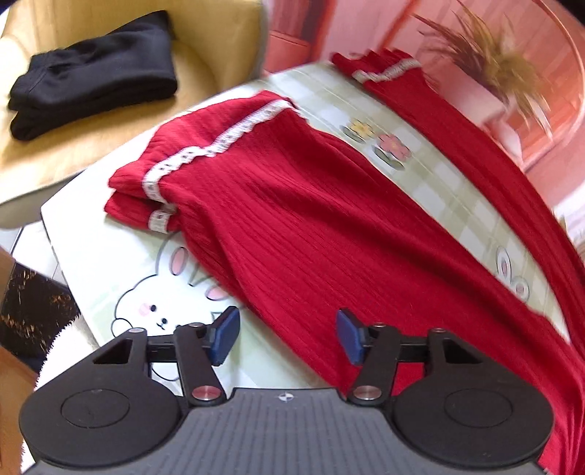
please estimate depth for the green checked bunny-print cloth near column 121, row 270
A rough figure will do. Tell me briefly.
It's 181 millimeters away.

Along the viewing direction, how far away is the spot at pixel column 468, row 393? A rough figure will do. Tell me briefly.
52 millimeters, roughly.

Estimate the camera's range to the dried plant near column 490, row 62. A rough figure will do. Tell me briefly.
Close to 315 millimeters.

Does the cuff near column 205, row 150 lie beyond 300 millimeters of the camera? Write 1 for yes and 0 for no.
0

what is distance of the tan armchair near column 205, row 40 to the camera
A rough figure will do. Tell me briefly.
The camera is 347 millimeters from the tan armchair near column 205, row 40.

